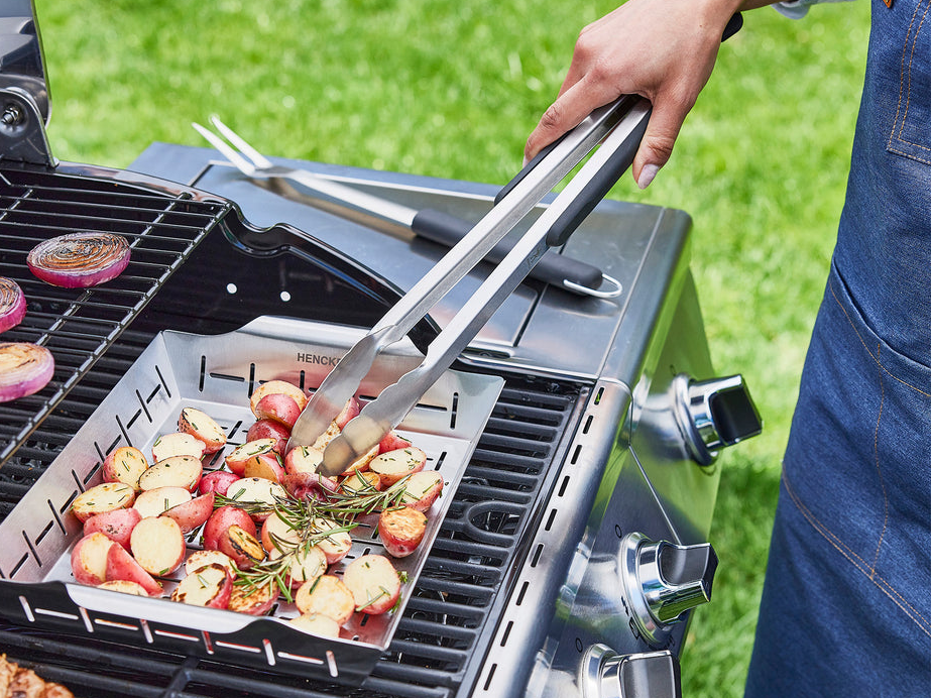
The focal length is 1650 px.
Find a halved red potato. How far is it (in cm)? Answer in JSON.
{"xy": [158, 545], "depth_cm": 110.0}
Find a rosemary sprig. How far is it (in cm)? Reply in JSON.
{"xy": [313, 529], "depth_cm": 111.6}
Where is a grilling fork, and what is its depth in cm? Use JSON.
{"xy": [400, 214], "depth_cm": 144.4}
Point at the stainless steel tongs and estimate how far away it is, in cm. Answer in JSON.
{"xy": [468, 251], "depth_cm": 109.7}
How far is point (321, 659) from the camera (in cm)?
96.9
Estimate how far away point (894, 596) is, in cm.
124.9
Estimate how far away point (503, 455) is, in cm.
115.4
